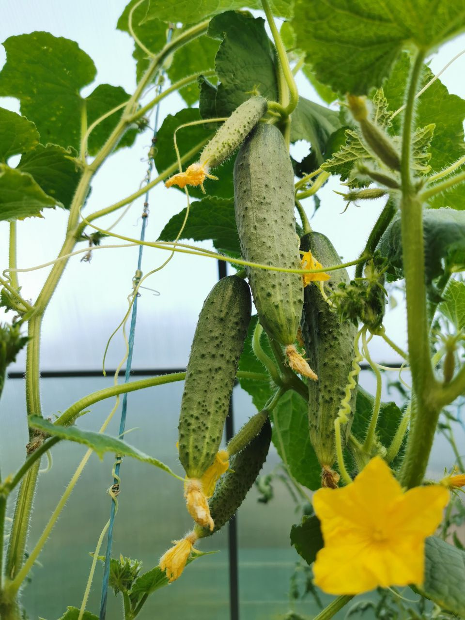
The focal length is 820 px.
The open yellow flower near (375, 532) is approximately five centimetres in width.
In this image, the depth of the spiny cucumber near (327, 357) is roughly thirty-nine centimetres.
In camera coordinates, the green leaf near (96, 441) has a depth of thirty-one centimetres.
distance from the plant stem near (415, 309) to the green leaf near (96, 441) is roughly thirteen centimetres
